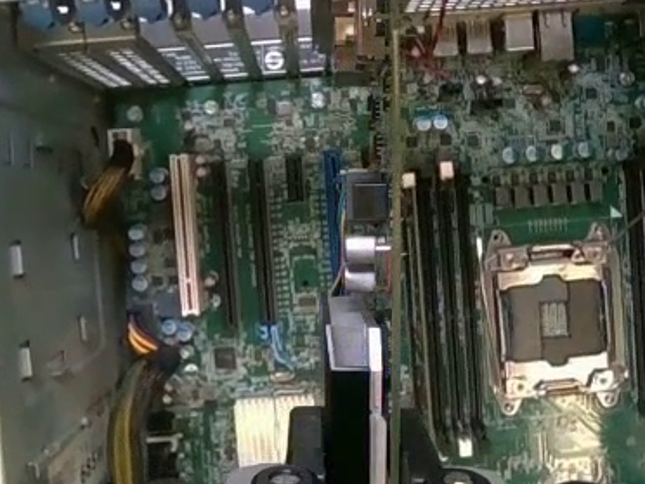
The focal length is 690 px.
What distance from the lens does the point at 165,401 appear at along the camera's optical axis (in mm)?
370

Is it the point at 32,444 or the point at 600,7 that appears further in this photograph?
the point at 600,7

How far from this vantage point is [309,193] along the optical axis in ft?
1.219

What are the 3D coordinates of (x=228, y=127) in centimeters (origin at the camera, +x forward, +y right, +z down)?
(36.8, -5.1, -6.2)

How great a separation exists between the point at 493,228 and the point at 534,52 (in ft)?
0.309

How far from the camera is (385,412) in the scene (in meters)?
0.143

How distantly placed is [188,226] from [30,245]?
10.4cm

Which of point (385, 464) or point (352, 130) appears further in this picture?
point (352, 130)

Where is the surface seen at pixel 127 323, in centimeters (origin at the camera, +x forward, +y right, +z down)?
(37.4, -10.7, 4.4)

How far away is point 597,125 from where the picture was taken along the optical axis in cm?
37.4

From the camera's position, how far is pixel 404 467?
13.6cm

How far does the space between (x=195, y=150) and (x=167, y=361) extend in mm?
118

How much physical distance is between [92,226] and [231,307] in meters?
0.086

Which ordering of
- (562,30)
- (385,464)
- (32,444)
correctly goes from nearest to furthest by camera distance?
(385,464) < (32,444) < (562,30)

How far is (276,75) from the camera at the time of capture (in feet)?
1.189

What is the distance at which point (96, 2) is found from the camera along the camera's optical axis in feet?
0.798

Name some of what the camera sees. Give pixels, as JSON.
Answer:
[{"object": "gpu", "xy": [390, 229]}]

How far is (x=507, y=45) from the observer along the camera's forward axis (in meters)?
0.343
